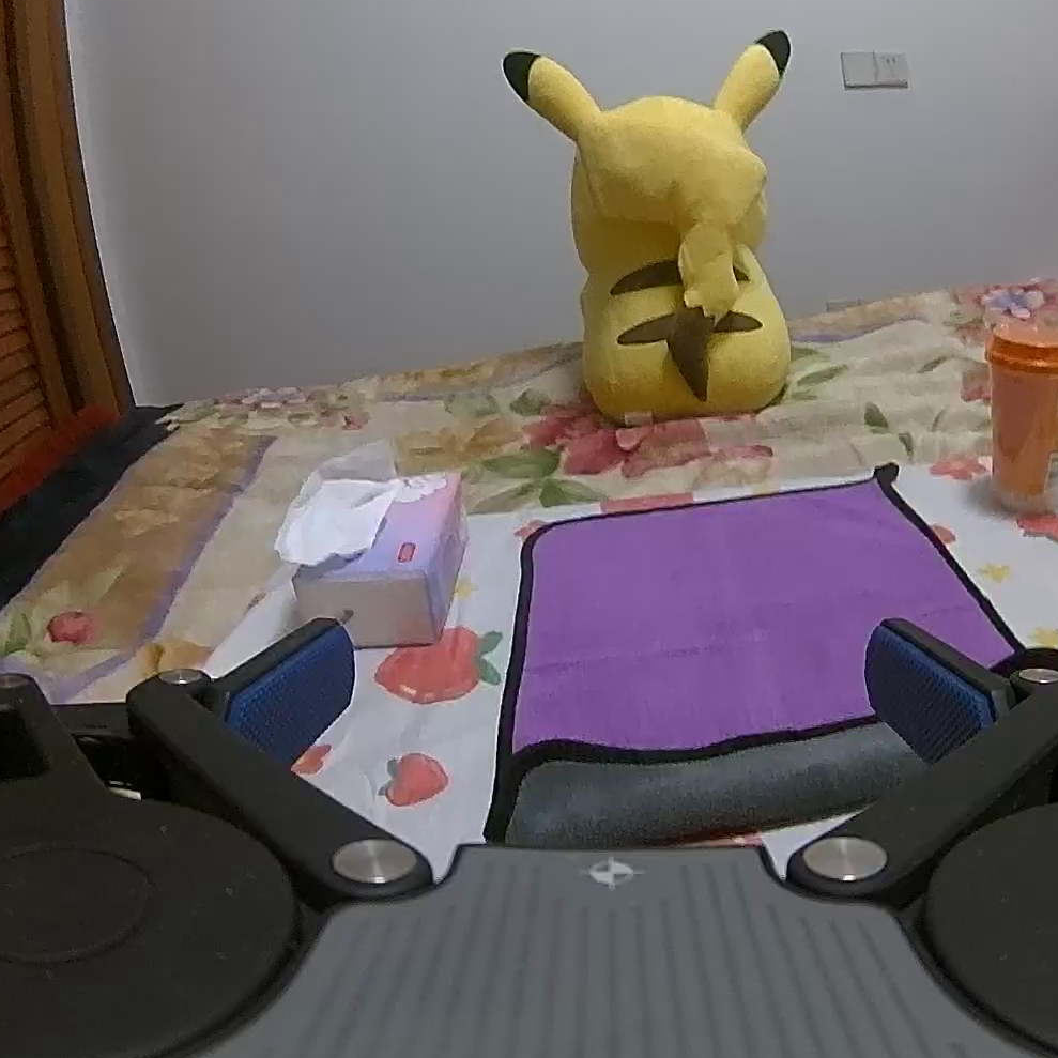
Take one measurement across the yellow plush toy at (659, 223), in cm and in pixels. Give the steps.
True size ≈ 35.2 cm
Edges: (650, 98), (675, 416)
Size in pixels = √((675 − 650)² + (416 − 98)²) = 319 px
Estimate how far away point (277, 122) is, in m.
1.647
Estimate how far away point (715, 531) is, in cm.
59.1
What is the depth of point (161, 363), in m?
1.838
